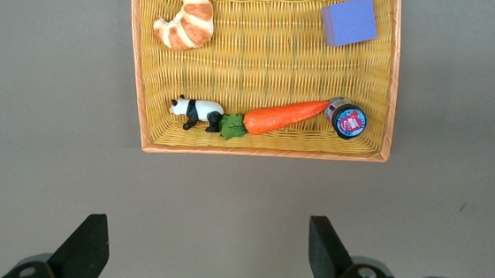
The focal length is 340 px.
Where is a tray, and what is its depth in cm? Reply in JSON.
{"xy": [267, 63], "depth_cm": 57.6}
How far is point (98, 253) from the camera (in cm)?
14.1
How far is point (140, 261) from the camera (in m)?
0.663
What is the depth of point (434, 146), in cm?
58.3
